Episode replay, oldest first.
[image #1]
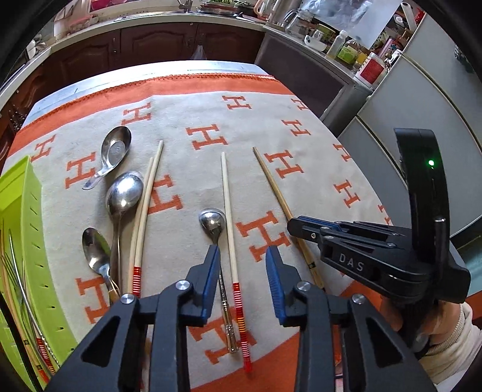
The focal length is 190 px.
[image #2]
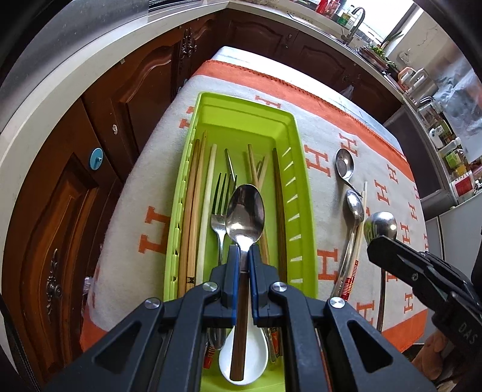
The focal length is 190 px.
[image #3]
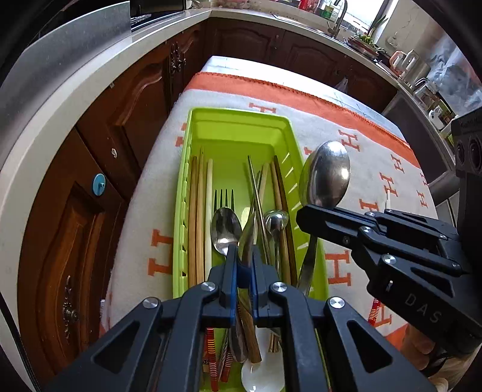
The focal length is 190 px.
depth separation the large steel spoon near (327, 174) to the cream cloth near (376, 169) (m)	0.163
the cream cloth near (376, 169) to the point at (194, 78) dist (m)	0.393
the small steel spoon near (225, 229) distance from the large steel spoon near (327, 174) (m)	0.100
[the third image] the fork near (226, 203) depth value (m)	0.189
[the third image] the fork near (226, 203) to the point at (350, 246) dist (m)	0.129
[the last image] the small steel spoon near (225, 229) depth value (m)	0.168
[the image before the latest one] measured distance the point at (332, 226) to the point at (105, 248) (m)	0.259
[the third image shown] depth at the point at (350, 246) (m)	0.086
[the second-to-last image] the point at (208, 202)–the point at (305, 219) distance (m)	0.091
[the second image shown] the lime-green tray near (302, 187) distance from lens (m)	0.171
